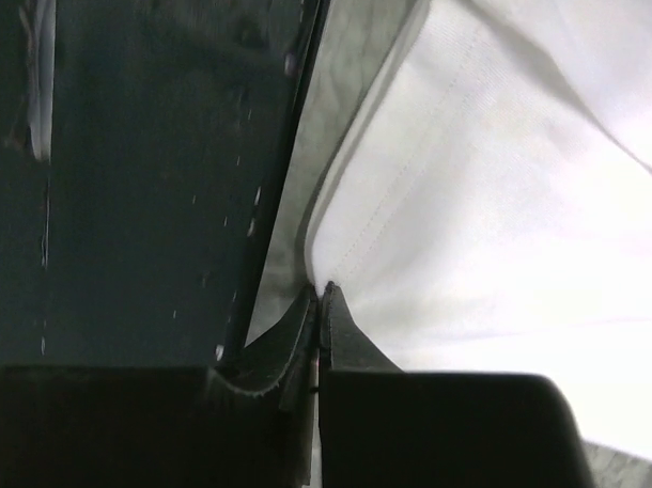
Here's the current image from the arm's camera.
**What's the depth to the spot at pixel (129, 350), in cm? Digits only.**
15.3

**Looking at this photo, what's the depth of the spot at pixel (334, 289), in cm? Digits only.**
13.9

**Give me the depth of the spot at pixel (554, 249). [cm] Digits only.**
14.6

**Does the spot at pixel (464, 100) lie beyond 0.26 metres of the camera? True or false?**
false

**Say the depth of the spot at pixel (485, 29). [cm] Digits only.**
11.9

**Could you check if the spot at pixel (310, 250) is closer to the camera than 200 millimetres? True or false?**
true

